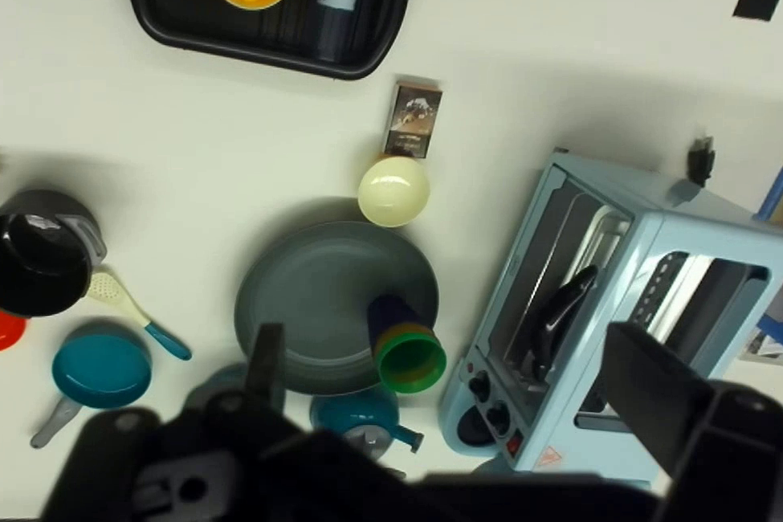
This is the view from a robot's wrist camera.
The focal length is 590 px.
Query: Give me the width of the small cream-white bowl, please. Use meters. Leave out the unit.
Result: 0.082
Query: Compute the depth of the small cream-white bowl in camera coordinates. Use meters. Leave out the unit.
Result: 0.657
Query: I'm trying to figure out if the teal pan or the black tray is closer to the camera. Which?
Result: black tray
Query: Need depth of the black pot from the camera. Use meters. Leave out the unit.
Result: 0.643
